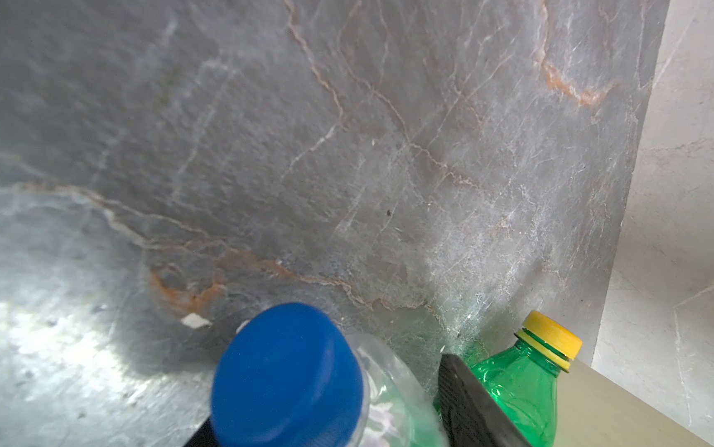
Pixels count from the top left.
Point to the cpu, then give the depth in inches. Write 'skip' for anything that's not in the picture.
skip
How far does the green bottle lie from the point of view of this shot, in inches? A rough figure will do. Just the number. Write 'skip' for anything that's not in the picture.
6
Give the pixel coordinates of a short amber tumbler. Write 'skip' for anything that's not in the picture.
skip
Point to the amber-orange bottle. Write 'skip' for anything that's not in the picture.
skip
